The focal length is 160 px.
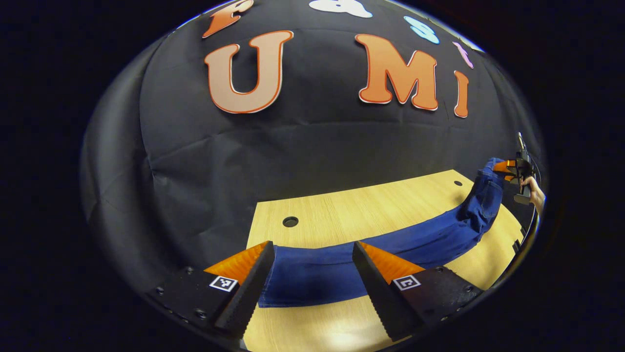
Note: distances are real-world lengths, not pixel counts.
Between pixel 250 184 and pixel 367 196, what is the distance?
1.596 feet

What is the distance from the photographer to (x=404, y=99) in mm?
403

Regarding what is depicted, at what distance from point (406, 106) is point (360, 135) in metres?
0.221

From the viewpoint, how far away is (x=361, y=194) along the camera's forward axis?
640 mm

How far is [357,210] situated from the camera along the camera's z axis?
54.6cm

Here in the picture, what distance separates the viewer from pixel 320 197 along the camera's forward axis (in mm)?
652

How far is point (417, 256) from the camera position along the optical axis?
0.281 metres

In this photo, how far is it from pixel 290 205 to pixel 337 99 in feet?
1.552

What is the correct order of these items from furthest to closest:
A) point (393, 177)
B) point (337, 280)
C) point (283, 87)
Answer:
point (393, 177)
point (283, 87)
point (337, 280)

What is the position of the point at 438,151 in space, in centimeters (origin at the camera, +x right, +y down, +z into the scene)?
(63.7, -15.5, 58.1)

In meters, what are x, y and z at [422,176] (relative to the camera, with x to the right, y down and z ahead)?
(0.593, -0.014, 0.689)

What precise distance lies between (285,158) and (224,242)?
493mm

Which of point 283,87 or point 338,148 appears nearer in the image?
point 283,87

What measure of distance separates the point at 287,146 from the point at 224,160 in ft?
0.818

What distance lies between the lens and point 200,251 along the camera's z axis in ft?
1.511

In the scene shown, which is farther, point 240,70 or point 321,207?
point 321,207

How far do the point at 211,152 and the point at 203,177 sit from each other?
113 mm

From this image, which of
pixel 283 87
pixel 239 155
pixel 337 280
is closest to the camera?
pixel 337 280

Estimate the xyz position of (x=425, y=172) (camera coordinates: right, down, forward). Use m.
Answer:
(0.598, -0.034, 0.668)

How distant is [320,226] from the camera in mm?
496

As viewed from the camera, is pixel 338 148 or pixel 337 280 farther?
pixel 338 148

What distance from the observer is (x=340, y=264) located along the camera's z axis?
313mm

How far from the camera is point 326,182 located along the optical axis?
0.633 meters
